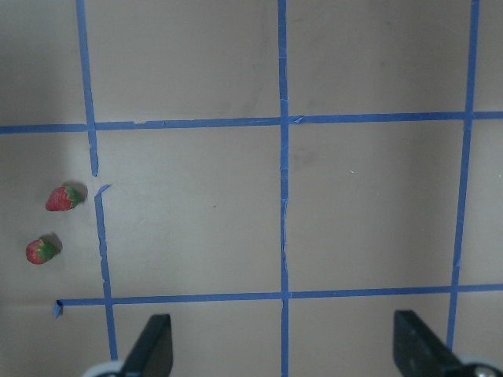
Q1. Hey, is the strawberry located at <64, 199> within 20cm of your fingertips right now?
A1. No.

